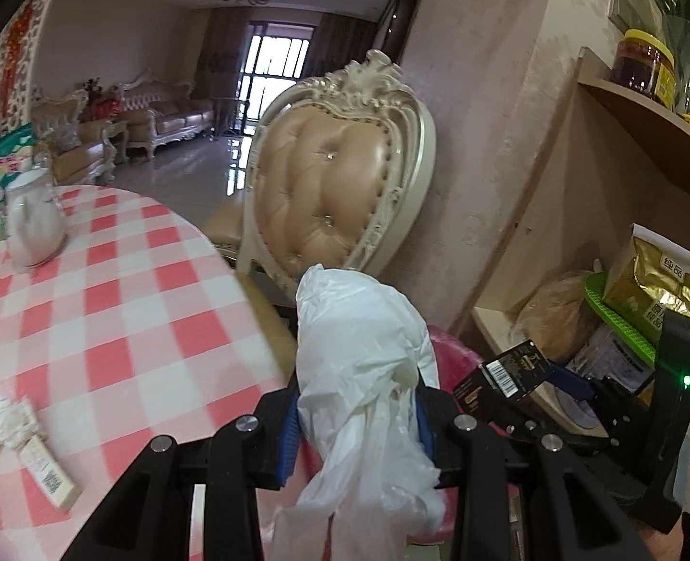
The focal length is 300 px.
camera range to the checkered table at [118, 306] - 0.280m
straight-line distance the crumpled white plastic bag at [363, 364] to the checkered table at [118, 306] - 0.337m
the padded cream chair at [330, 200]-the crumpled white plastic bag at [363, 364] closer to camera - the crumpled white plastic bag
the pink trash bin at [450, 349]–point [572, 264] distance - 0.243m
